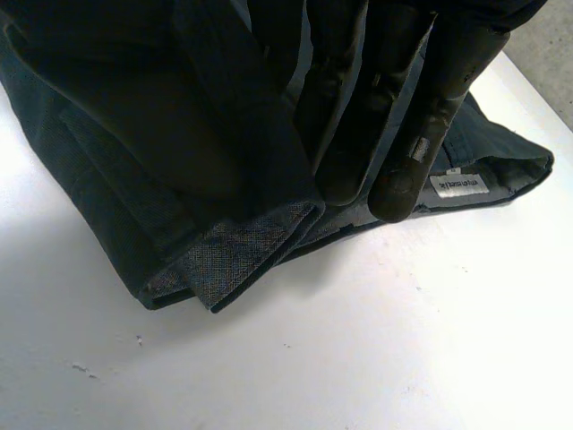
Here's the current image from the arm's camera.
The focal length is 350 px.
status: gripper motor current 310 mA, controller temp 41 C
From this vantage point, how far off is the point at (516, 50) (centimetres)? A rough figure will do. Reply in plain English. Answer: The point at (516, 50) sits about 61 cm away.
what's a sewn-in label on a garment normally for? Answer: It normally shows the brand, size or care information for the garment.
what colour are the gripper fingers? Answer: Black, with shiny highlights
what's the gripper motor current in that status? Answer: The gripper motor current is 310 mA.
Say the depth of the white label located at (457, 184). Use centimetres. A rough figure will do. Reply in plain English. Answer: The camera is 25 cm from the white label located at (457, 184).
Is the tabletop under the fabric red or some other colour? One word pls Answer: White
